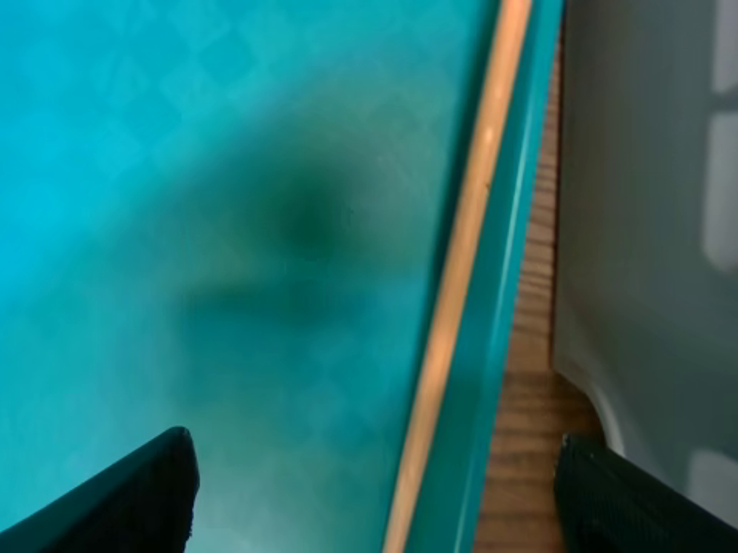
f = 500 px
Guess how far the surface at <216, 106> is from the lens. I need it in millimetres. 132 millimetres
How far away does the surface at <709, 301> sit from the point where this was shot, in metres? 0.099 metres
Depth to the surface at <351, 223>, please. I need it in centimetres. 13.8 centimetres
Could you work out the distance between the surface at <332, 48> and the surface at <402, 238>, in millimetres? 54 millimetres
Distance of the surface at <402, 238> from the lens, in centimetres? 13.9 centimetres
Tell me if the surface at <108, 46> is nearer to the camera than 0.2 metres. yes
